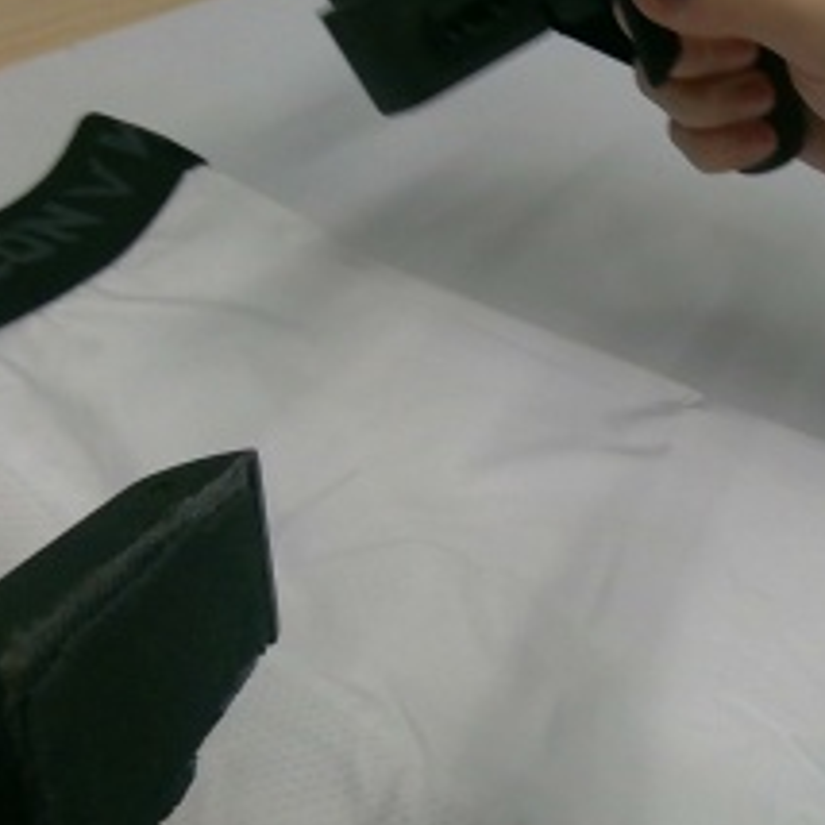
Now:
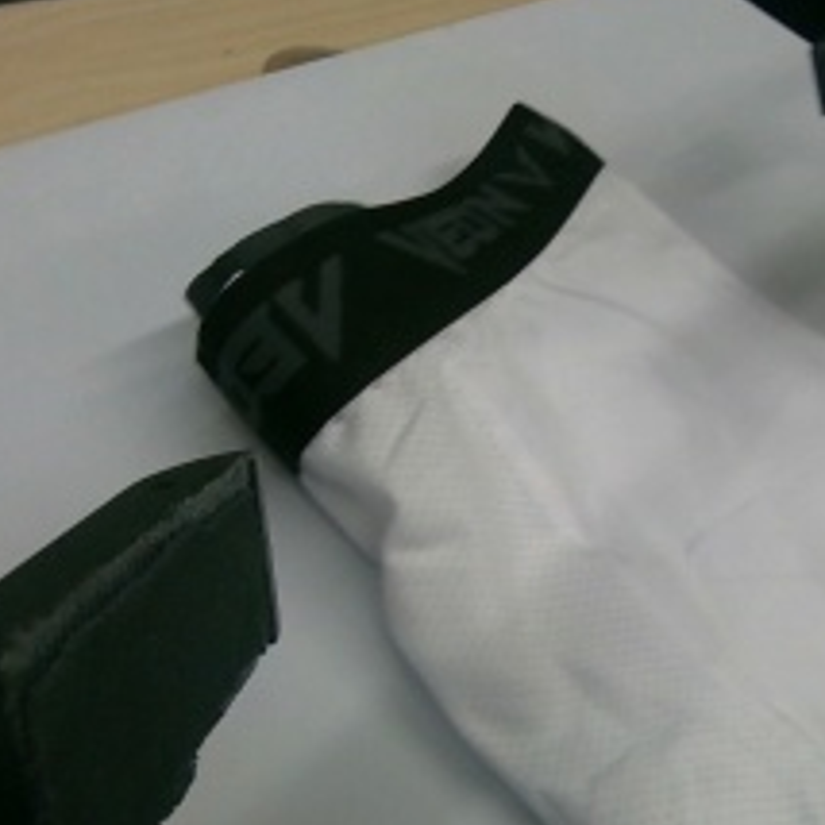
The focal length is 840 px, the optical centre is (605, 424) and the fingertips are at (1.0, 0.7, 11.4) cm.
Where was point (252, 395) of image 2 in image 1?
out of view
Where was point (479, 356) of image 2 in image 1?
out of view
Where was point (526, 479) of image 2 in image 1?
[52, 500]
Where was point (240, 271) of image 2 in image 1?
out of view
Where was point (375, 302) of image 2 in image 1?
out of view
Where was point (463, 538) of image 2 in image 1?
out of view
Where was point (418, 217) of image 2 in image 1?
out of view
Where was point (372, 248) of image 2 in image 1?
out of view
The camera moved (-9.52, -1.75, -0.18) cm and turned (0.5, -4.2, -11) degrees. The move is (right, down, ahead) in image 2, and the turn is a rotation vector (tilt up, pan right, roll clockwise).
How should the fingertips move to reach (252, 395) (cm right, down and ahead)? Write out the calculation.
In image 1: out of view, so can't triangulate
Depth ≈ 18.6 cm
Right of the camera = (x - centre x) · depth / focal length = (252 - 605) · 18.6 / 840 = -7.8 cm
Down from the camera = (y - centre y) · depth / focal length = (395 - 424) · 18.6 / 840 = -0.6 cm
Offset = (right, down, depth) - fingertips = (-7.8, -0.6, 18.6) - (1.0, 0.7, 11.4) = (-8.8, -1.3, 7.2) cm
Would the fingertips close on that exact spot? no
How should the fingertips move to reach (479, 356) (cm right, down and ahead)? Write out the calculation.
In image 1: out of view, so can't triangulate
Depth ≈ 20.9 cm
Right of the camera = (x - centre x) · depth / focal length = (479 - 605) · 20.9 / 840 = -3.1 cm
Down from the camera = (y - centre y) · depth / focal length = (356 - 424) · 20.9 / 840 = -1.7 cm
Offset = (right, down, depth) - fingertips = (-3.1, -1.7, 20.9) - (1.0, 0.7, 11.4) = (-4.1, -2.4, 9.5) cm
Would the fingertips close on that exact spot? no
